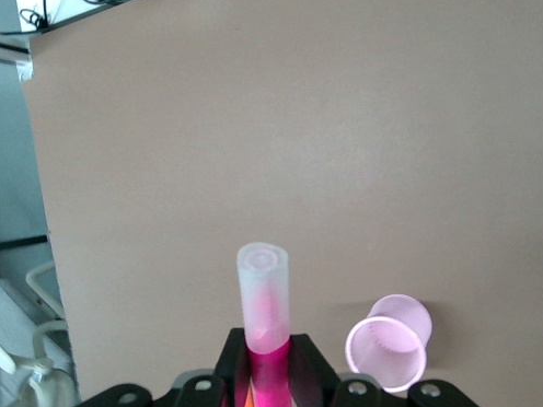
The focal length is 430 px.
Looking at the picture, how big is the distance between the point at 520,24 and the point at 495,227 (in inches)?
9.13

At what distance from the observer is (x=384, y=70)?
0.531 metres

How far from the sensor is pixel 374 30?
1.743ft

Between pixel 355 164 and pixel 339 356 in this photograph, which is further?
pixel 339 356

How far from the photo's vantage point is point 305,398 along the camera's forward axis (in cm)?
12.5

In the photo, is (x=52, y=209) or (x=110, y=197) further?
(x=52, y=209)

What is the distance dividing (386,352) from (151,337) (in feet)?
1.368

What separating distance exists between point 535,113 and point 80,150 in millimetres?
715

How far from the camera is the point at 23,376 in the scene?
1.205 m

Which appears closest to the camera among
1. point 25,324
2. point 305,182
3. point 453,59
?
point 453,59

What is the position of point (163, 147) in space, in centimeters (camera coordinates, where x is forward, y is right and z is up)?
(69.9, -17.3, 9.1)

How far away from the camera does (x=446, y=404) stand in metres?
0.100

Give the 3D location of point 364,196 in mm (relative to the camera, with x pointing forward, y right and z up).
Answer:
(560, 124, 9)

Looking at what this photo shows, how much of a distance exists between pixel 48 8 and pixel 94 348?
2.055 feet

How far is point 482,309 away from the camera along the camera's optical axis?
19.91 inches

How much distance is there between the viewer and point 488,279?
0.499 metres

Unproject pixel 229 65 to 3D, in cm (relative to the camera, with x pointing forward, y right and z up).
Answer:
(63.0, -6.1, 20.3)

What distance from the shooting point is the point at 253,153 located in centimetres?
62.7

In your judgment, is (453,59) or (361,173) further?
(361,173)

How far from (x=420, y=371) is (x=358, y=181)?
0.806 feet

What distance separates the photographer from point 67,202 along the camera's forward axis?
80.8cm

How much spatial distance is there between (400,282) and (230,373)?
1.514 feet

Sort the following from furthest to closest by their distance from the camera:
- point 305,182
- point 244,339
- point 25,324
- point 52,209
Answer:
point 25,324 > point 52,209 > point 305,182 > point 244,339
